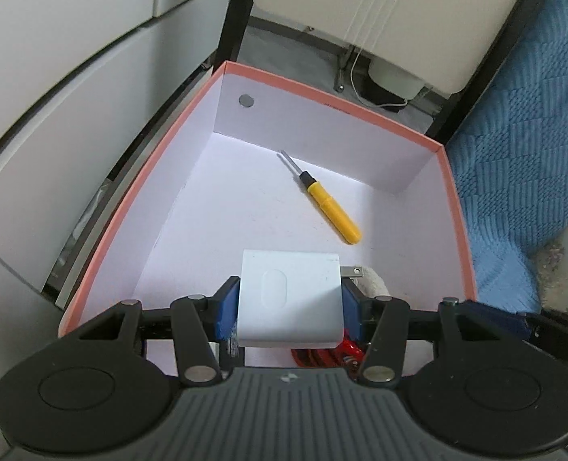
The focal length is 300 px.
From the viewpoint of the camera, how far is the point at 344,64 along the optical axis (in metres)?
1.438

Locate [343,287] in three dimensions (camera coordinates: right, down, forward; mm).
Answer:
(28, 27, 140)

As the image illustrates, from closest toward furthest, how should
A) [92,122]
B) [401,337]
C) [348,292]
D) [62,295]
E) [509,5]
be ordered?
1. [401,337]
2. [348,292]
3. [509,5]
4. [92,122]
5. [62,295]

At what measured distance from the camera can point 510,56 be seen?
25.6 centimetres

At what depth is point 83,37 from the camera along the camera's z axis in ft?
0.738

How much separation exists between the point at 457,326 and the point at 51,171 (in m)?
0.394

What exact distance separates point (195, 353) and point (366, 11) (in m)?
0.378

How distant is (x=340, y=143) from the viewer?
396mm

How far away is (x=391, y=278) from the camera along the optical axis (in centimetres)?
37.3

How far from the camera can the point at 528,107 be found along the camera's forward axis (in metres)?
0.293

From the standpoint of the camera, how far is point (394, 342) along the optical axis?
0.247ft

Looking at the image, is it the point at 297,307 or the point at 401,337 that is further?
the point at 297,307

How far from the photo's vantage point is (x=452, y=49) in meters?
0.285

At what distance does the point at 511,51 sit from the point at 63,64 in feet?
1.714

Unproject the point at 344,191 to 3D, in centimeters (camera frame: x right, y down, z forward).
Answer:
(8.6, -5.5, 42.7)

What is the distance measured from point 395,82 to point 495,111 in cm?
112.3

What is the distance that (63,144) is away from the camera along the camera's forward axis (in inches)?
11.18

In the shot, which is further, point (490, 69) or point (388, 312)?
point (490, 69)

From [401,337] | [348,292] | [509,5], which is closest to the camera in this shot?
[401,337]

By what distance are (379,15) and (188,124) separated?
25.6 cm

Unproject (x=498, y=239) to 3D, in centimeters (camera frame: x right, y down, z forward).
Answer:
(41.5, 2.3, 48.6)

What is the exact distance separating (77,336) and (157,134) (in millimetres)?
575

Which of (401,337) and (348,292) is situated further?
(348,292)
